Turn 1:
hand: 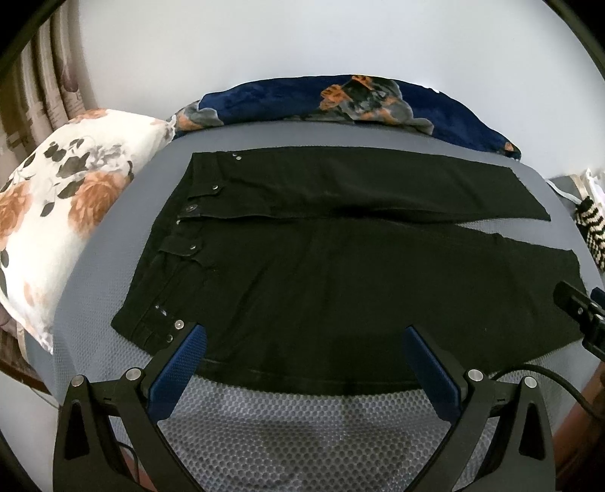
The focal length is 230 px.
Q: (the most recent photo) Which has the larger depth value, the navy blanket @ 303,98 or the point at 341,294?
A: navy blanket @ 303,98
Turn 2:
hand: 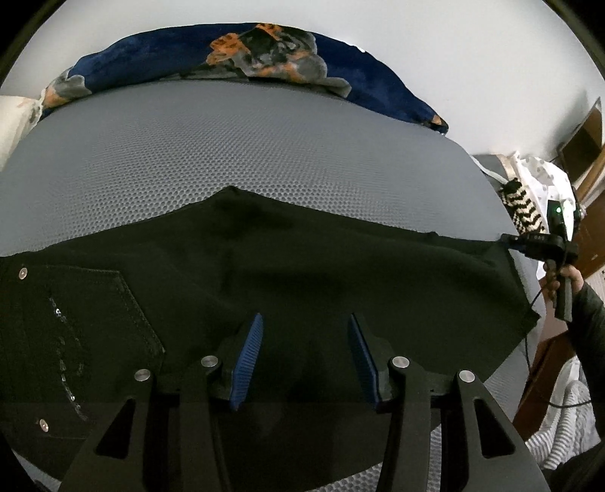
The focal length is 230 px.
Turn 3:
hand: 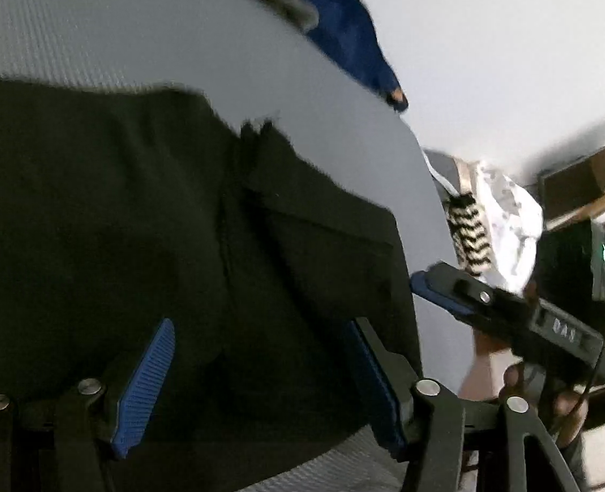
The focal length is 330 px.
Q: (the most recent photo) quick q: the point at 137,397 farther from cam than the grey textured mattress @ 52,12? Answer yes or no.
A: no
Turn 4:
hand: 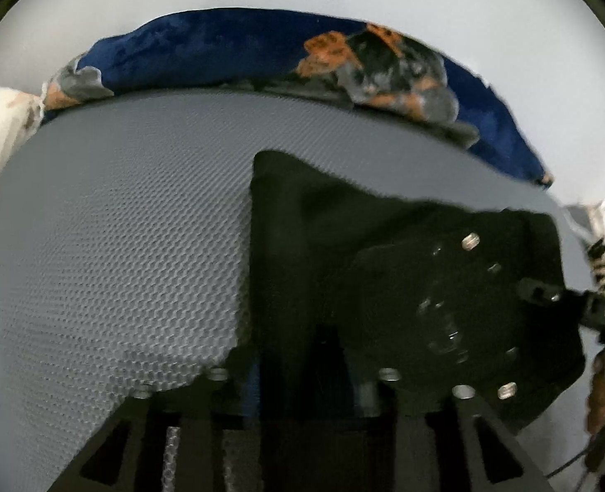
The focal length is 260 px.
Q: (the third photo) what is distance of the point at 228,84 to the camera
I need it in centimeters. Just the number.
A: 25.9
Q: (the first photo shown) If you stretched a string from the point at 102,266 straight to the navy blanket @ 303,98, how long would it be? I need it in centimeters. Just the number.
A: 51.7
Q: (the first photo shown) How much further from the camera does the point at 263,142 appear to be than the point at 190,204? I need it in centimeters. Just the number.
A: 13.3
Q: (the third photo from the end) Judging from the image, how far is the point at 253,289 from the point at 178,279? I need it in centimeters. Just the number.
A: 5.3
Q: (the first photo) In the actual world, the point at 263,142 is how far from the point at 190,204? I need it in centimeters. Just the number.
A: 22.2
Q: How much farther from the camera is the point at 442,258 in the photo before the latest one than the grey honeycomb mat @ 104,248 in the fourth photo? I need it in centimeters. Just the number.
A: 47.9
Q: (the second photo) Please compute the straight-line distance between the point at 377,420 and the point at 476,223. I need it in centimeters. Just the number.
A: 38.7
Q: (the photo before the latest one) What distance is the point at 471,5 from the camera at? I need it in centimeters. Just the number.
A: 51.8
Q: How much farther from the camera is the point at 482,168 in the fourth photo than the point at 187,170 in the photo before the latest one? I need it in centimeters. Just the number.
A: 13.0
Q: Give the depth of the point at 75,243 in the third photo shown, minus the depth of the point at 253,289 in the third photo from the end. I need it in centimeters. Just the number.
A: -3.2
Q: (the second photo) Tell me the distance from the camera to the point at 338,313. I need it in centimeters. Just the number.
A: 16.1
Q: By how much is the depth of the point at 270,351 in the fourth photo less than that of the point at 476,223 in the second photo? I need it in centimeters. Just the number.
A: 23.6
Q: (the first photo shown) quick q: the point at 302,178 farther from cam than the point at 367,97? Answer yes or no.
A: no
